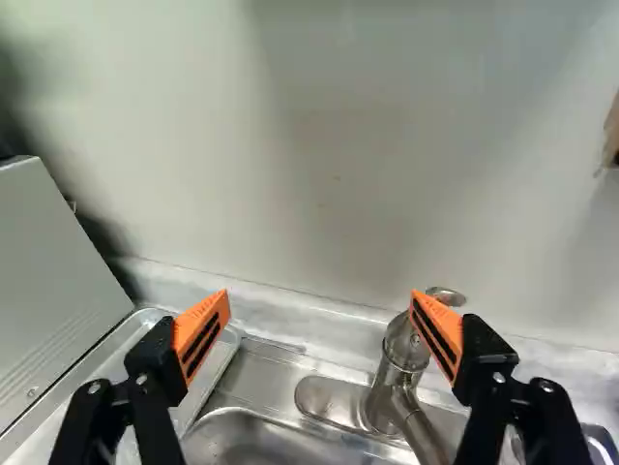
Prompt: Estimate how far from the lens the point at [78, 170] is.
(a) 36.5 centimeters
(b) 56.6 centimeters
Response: (a) 36.5 centimeters

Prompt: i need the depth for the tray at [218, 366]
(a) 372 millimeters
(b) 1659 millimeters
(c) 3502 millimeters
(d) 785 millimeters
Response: (a) 372 millimeters

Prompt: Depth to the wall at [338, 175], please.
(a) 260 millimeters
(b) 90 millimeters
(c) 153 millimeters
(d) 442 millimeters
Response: (a) 260 millimeters

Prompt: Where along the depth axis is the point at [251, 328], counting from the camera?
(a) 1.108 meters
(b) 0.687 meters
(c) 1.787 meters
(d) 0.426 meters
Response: (d) 0.426 meters

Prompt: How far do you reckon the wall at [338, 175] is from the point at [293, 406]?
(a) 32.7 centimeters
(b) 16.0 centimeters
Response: (a) 32.7 centimeters

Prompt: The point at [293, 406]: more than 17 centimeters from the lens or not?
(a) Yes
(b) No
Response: (a) Yes

